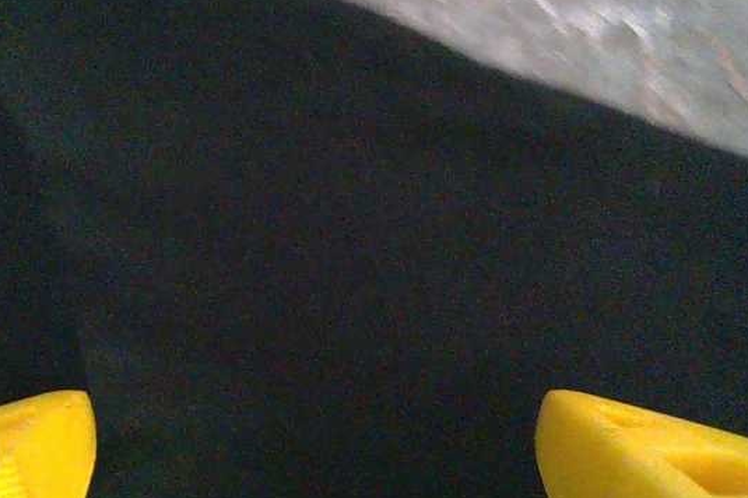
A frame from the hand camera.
the black cloth at [316, 253] forward offset from the gripper tips along the approach axis - 1.0 in
wrist-cam fingertip alignment to the black cloth at [316, 253] - left 0.0 in and up 0.7 in
